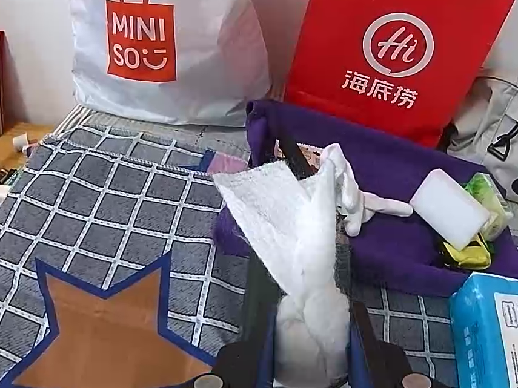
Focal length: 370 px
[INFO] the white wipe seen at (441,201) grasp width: 5.4 centimetres.
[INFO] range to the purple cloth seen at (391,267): 34.2 centimetres.
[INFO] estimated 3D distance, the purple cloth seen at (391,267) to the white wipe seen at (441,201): 9.7 centimetres.
